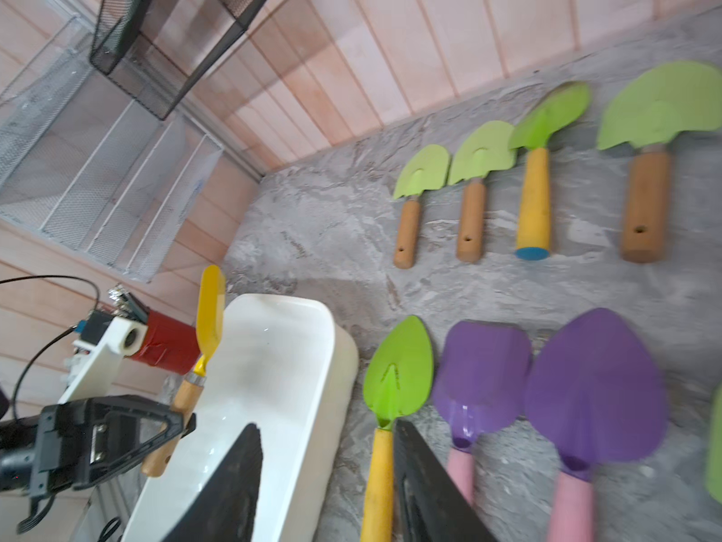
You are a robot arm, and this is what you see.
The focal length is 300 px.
how far ahead along the gripper direction is the green blade located at (398,380)
A: 14.7 cm
B: 9.3 cm
A: 14.7 cm
Please estimate how far the purple shovel located at (479,385) lies ahead of the gripper tips along its pointing axis.
A: 49.6 cm
B: 11.4 cm
C: 23.8 cm
B: 11.4 cm
How far to go forward till I'm level with the yellow handle located at (533,228)?
A: 50.9 cm
B: 31.0 cm
C: 18.8 cm
D: 83.6 cm
C: 18.8 cm
Sideways distance, fingertips to the yellow handle located at (533,228)?
A: 17.5 cm to the right
B: 17.5 cm to the left
A: 17.5 cm to the right
Should the hand be moved left or right to match up with the purple shovel located at (479,385)?
A: left
B: right
B: right
